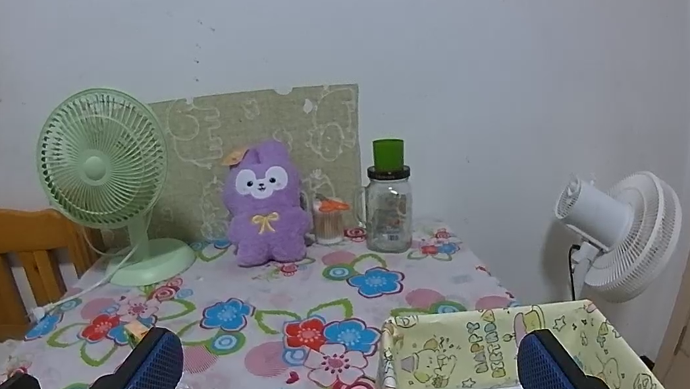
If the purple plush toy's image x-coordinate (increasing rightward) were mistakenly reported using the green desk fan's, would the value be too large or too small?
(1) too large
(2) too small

2

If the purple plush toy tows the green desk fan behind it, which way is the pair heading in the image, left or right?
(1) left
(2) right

2

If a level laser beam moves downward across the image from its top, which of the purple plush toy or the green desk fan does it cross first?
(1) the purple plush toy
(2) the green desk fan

2

